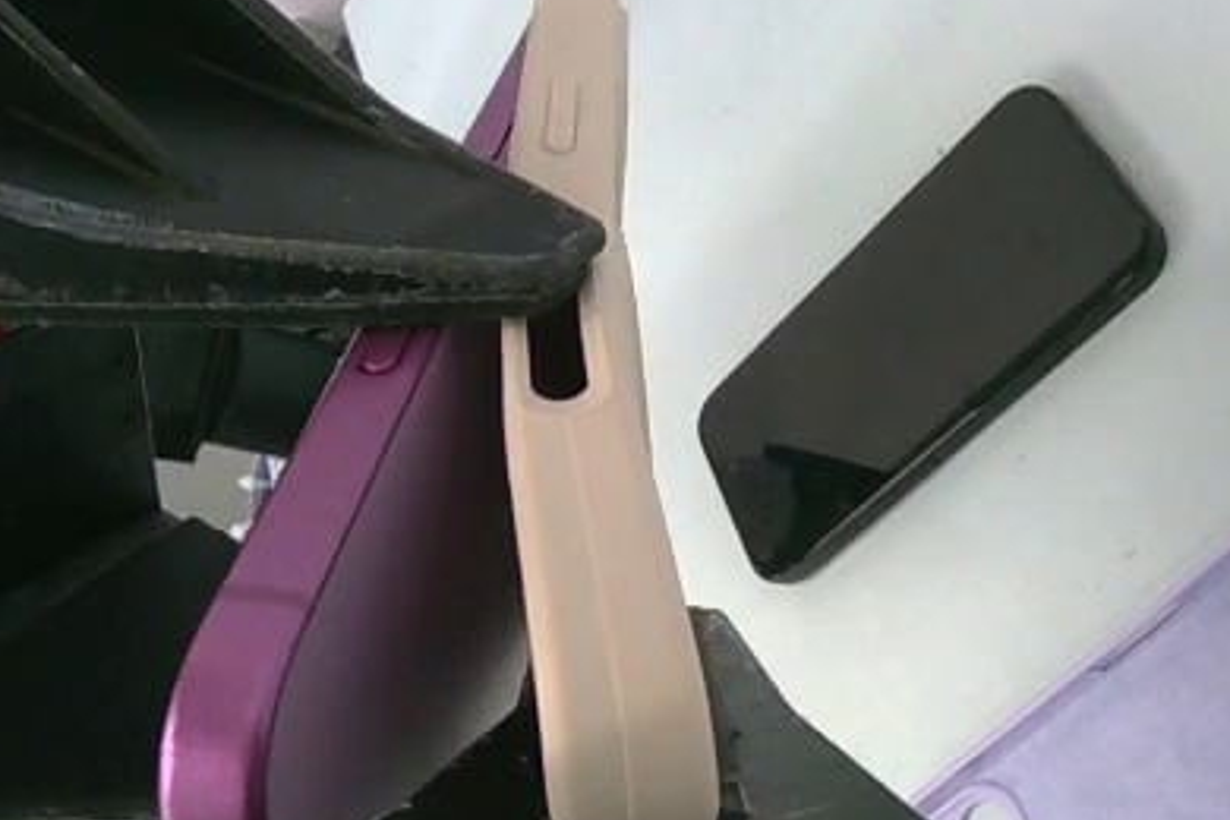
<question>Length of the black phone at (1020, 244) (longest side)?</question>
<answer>About 14.5 cm.</answer>
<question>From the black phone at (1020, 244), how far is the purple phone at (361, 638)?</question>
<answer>About 25.8 cm.</answer>
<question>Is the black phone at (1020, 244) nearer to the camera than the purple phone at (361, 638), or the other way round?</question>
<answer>The purple phone.</answer>
